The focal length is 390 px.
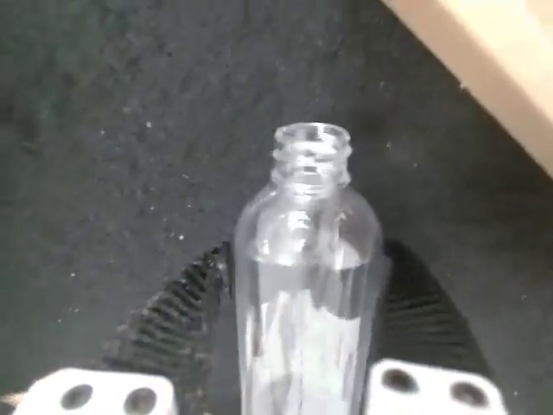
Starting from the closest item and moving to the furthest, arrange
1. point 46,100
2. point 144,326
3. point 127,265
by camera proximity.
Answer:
point 144,326 → point 46,100 → point 127,265

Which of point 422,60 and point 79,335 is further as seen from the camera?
point 79,335

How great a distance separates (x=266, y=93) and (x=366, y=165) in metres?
0.04

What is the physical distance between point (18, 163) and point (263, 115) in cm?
7.9

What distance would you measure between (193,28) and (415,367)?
0.10 m

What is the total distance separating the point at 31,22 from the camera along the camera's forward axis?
0.346 feet

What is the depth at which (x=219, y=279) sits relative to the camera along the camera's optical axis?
11.6 cm

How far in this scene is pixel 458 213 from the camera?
12.6cm

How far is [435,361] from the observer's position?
0.271 feet

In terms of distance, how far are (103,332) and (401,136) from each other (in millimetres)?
133

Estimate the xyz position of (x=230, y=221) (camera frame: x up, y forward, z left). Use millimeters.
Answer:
(-6, 131, 14)

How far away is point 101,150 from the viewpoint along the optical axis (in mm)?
121

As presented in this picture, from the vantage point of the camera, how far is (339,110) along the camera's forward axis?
0.11 meters

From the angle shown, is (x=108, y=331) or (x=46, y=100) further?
(x=108, y=331)

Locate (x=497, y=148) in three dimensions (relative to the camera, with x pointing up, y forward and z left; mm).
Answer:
(16, 116, -66)

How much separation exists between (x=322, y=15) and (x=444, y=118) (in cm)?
4.5

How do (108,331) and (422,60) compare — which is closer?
(422,60)

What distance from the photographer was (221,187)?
12.6cm

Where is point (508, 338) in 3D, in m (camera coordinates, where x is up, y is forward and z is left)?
(-0.052, 0.150, -0.090)

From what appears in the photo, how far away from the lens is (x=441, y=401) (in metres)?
0.07

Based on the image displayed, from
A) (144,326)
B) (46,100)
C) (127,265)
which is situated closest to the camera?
(144,326)

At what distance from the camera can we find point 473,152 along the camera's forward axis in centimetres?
11.7

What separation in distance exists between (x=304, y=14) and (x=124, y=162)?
6.9cm
